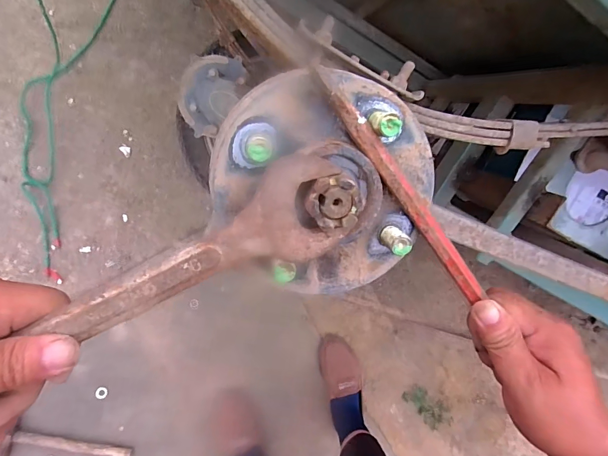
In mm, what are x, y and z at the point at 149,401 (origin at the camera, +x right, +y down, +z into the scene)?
(-382, 430, 945)

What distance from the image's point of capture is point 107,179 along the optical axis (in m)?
0.961

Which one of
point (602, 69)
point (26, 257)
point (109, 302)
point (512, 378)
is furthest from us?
point (26, 257)

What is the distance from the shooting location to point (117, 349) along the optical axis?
0.932 metres

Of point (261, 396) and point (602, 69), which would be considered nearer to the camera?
point (602, 69)

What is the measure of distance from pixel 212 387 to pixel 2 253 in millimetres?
614

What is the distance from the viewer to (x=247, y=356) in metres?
0.972

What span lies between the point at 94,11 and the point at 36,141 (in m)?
0.367

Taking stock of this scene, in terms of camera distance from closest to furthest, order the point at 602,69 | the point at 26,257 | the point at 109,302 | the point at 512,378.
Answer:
1. the point at 109,302
2. the point at 512,378
3. the point at 602,69
4. the point at 26,257

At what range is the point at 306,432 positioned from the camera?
945 millimetres

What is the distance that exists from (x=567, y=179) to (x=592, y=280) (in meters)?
0.213

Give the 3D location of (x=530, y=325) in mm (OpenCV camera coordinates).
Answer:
(151, 65, 254)

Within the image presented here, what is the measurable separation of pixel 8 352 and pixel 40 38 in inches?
43.39

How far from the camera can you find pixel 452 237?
36.5 cm

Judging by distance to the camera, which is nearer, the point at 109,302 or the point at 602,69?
the point at 109,302

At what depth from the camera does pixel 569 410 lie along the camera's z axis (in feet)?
0.752

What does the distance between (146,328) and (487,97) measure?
89.0 cm

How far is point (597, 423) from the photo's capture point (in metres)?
0.230

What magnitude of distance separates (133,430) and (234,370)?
0.899 feet

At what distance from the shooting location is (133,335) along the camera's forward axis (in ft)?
3.092

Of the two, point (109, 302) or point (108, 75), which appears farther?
point (108, 75)

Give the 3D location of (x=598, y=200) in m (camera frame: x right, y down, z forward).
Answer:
(0.444, -0.042, 0.573)

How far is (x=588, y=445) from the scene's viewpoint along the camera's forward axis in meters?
0.228
